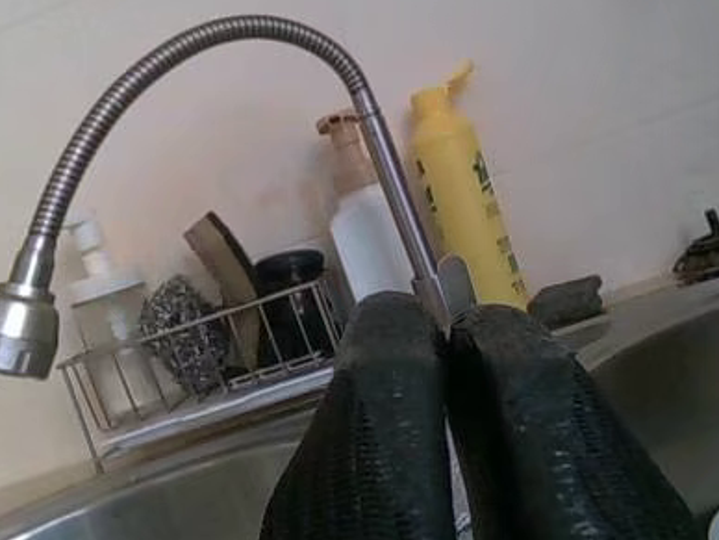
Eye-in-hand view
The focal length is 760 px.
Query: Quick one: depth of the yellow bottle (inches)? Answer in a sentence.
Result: Along the camera's viewing axis, the yellow bottle is 20.8 inches out.
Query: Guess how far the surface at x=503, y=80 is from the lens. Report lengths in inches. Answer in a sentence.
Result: From where the picture was taken, the surface at x=503, y=80 is about 21.6 inches away.
